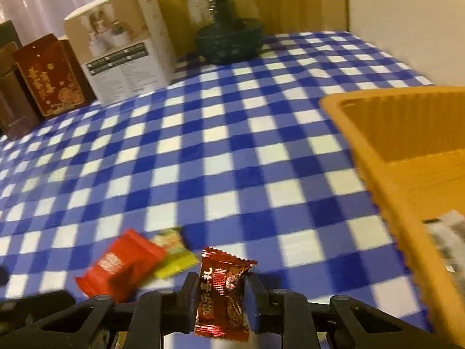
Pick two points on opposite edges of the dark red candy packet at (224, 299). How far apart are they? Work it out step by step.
Actual span ≈ 4.6 cm
Endpoints: (221, 338), (229, 253)
Span in the image = sqrt((229 - 221)^2 + (338 - 253)^2) = 85 px
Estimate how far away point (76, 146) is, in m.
0.382
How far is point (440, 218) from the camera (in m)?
0.136
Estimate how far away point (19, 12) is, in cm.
91.3
